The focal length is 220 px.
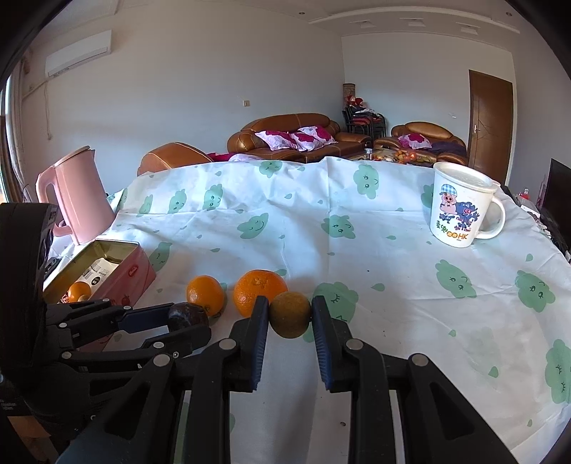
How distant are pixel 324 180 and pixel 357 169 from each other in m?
0.061

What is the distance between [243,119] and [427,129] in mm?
2929

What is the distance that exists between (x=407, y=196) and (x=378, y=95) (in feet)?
14.448

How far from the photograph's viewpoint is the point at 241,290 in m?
0.177

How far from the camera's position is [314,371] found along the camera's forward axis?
137 mm

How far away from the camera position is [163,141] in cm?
198.0

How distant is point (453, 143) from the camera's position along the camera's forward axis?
7.785ft

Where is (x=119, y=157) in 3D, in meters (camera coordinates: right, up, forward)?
(-1.804, 0.946, 1.683)

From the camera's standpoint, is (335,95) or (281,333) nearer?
(281,333)

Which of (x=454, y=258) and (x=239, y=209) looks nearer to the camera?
(x=454, y=258)

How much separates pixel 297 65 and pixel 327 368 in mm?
4025

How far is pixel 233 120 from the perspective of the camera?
248.9cm

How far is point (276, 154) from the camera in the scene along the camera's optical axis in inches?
83.94

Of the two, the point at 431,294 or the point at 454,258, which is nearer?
the point at 431,294

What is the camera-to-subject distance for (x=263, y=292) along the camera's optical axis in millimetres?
170

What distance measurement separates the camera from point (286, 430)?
10.3 cm

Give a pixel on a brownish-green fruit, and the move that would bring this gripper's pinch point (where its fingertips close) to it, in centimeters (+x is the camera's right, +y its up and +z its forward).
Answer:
(290,314), offset (0.0, 0.1, -2.0)

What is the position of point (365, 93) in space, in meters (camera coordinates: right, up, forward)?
(1.563, 3.077, 3.428)
